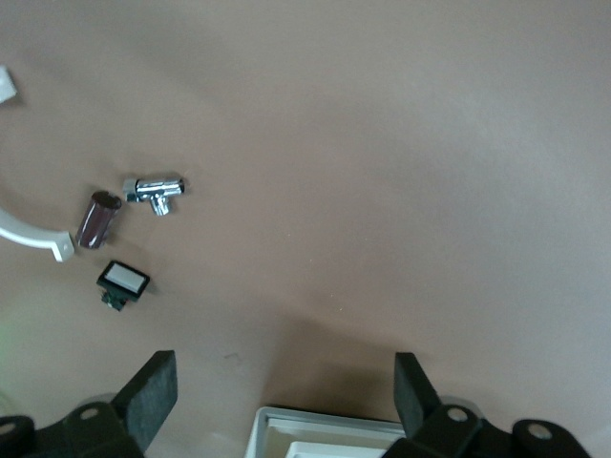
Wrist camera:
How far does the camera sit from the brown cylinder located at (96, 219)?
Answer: 15.2 inches.
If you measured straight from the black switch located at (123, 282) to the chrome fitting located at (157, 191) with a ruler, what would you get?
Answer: 5.0 inches.
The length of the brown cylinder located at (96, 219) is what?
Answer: 2.6 inches.
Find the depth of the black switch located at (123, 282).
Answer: 16.7 inches.
